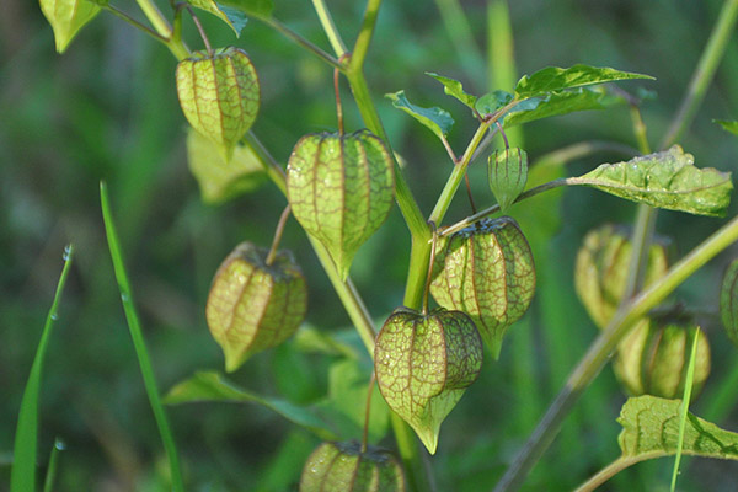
The physical length of the brown stem segment at pixel (x=368, y=412) comes to roughly 0.020 metres.
The real-world width of the green stem at pixel (x=458, y=175) is close to 0.003 metres.
Along its longest axis, the green stem at pixel (x=458, y=175) measures 0.025 metres.
Width-wise, the small unripe husk at pixel (x=255, y=303) comes in at 0.024 metres.
A gripper closing on the hanging fruit pod at pixel (x=341, y=190) needs an opening of about 0.022 metres.
